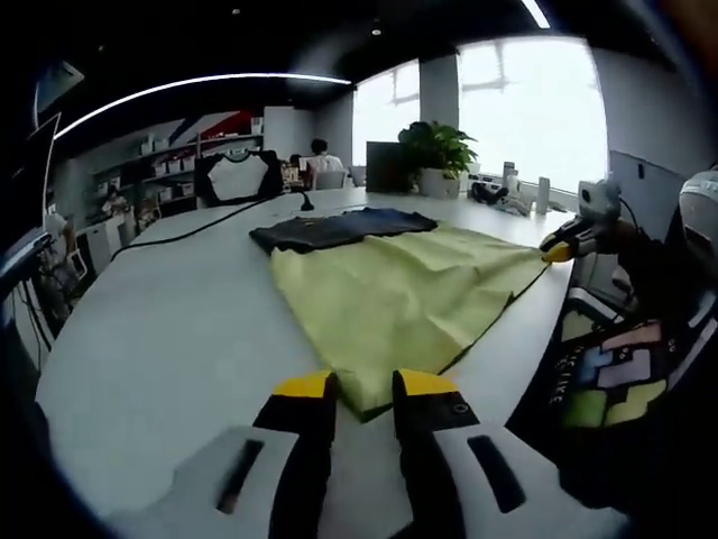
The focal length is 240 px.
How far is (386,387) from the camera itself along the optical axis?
0.370 feet

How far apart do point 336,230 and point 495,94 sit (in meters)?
2.770

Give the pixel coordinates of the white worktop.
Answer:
(157,314)

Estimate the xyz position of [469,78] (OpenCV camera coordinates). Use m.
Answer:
(1.228, -2.269, 1.952)

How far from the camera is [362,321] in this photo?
0.169 meters

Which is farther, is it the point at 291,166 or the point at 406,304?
the point at 291,166

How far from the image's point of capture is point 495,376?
0.116 m

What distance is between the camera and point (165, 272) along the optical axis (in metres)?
0.243

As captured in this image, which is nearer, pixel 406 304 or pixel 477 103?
pixel 406 304

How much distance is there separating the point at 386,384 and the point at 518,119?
276.1cm

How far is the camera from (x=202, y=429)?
7.5cm

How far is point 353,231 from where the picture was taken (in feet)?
1.212

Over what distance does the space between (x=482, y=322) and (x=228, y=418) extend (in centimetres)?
17.9

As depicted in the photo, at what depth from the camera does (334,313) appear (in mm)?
178

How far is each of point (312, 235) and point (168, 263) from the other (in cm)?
24.4

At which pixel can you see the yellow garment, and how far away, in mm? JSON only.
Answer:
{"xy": [404, 299], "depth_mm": 193}

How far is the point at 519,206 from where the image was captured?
0.717 m

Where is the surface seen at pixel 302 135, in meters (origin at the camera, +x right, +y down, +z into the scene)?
(-1.525, -3.078, 4.763)
